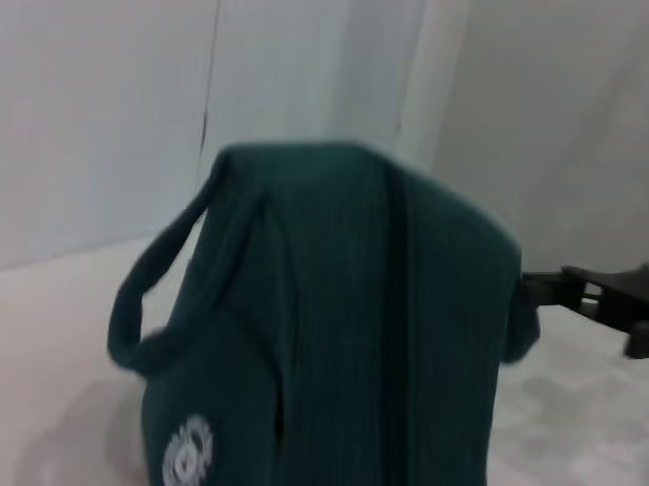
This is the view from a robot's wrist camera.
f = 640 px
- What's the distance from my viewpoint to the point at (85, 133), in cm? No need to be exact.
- 60 cm.
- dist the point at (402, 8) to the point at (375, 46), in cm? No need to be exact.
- 11 cm.
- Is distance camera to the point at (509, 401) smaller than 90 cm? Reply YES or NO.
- YES.
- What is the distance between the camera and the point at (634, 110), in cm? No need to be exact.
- 141 cm.
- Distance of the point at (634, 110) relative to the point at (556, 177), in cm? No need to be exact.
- 21 cm.
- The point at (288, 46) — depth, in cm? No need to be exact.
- 86 cm.
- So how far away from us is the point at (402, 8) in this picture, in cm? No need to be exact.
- 116 cm.
